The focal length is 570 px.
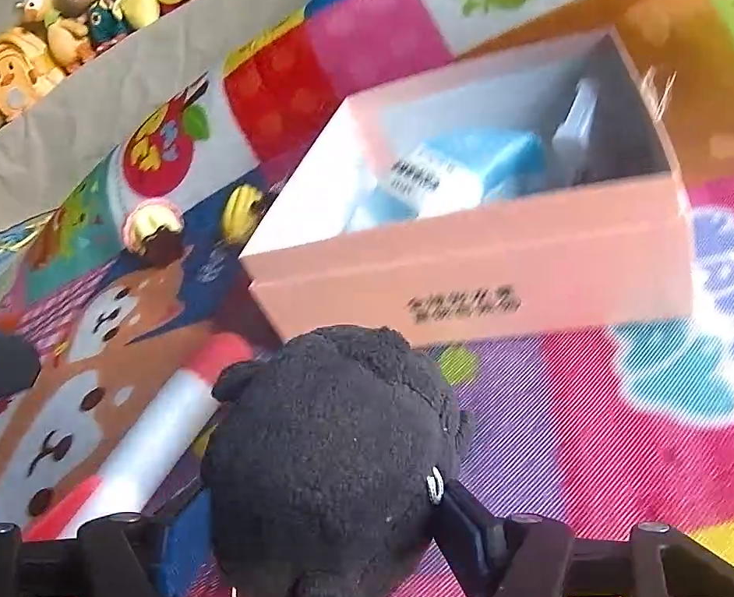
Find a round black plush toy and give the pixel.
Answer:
(332,473)

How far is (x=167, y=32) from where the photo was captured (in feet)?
3.608

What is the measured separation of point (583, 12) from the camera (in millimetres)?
359

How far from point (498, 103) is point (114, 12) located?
125.1 cm

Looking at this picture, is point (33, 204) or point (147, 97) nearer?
point (147, 97)

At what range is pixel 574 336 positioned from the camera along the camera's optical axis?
239mm

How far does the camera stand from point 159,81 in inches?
45.42

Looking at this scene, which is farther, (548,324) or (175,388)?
(175,388)

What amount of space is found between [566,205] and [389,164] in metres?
0.232

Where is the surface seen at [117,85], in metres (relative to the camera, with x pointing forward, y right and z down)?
(1.189, -0.561, -0.503)

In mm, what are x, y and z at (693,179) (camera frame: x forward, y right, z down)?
(291, 186, -71)

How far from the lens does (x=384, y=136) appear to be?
1.334 feet

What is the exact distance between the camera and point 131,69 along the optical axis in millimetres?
1161

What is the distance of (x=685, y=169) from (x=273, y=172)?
33.2 cm

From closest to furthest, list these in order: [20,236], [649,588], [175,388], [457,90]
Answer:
[649,588] < [175,388] < [457,90] < [20,236]

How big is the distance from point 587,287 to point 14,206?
5.552 feet

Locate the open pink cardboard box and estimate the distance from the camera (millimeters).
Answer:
[480, 262], 229 millimeters

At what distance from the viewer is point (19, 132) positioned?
1.332 m

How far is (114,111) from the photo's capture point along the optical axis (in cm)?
122.0
